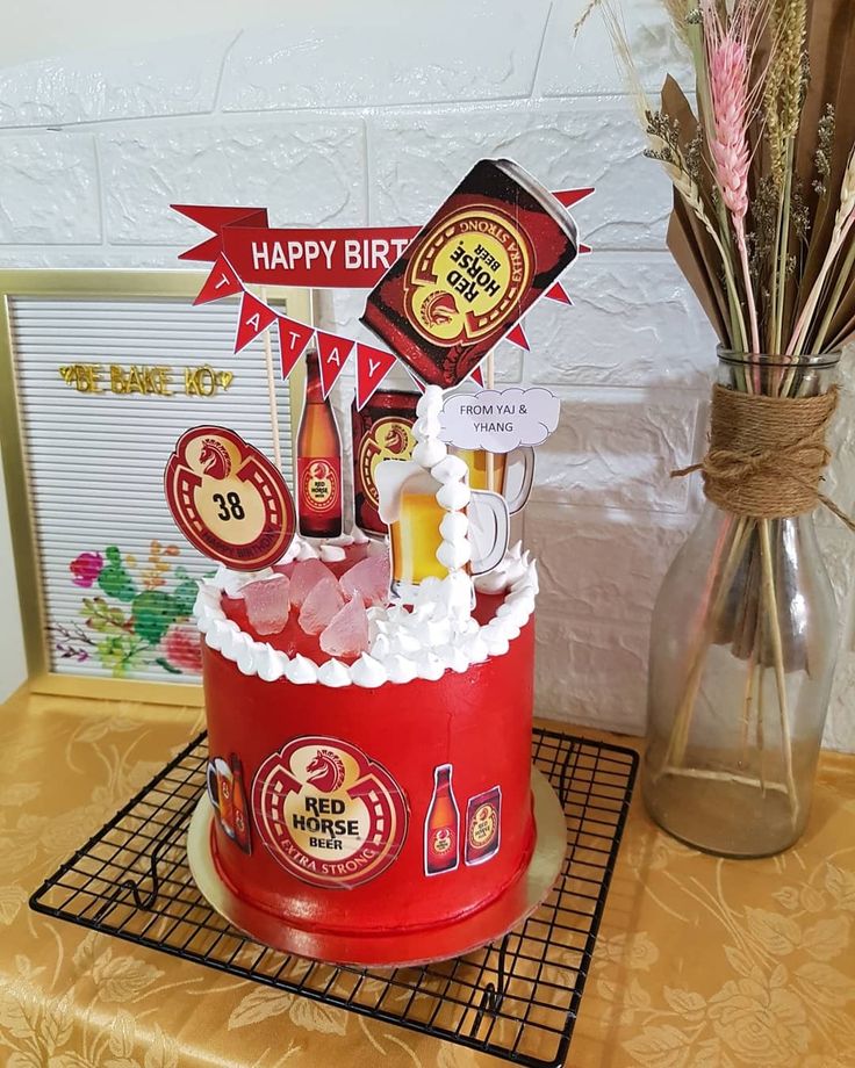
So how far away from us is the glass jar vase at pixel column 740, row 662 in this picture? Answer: 0.734 meters
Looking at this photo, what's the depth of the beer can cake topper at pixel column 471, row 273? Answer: 0.641 meters
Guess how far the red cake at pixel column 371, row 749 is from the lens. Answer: 0.624 meters
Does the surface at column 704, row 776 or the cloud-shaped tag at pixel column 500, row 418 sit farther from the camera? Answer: the surface at column 704, row 776
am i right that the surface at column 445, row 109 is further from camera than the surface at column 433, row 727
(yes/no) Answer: yes
